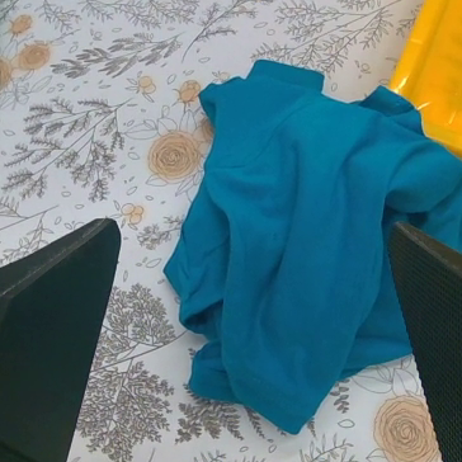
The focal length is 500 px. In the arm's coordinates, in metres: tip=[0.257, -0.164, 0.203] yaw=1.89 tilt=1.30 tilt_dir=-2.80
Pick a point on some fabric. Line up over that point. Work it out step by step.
Fabric: pixel (279, 269)
Where the gripper would land: (265, 303)
Gap right in the picture ≈ 0.007 m
Gap up in the picture ≈ 0.016 m
Picture right, in the arm's axes = (cos(yaw), sin(yaw)) = (cos(1.89), sin(1.89)) = (-0.314, 0.949)
Picture up, in the arm's axes = (-sin(yaw), cos(yaw)) = (-0.949, -0.314)
Move = gap right · picture right + gap up · picture up = 0.007 · (-0.314, 0.949) + 0.016 · (-0.949, -0.314) = (-0.017, 0.002) m
Target = tip + move = (0.257, -0.164) + (-0.017, 0.002) = (0.240, -0.162) m
Distance to move = √((-0.017)² + 0.002²) = 0.017 m
Lined up already (within 0.02 m)? 0.017 < 0.02, so yes
